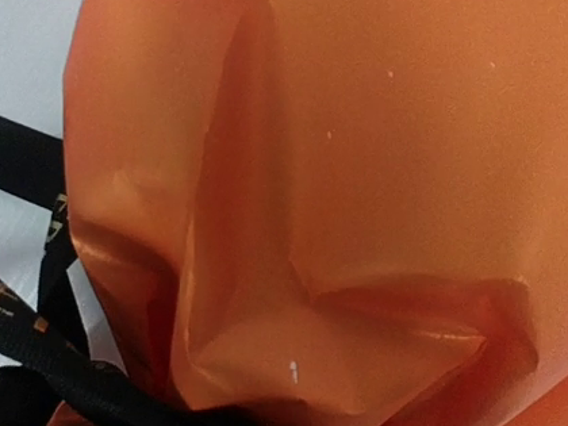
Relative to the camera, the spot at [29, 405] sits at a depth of 0.084m.
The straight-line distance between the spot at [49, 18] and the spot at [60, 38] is 0.010m.
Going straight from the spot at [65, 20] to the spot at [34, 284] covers 0.098m.
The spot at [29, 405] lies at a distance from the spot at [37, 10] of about 0.141m.
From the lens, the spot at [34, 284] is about 0.150m away.
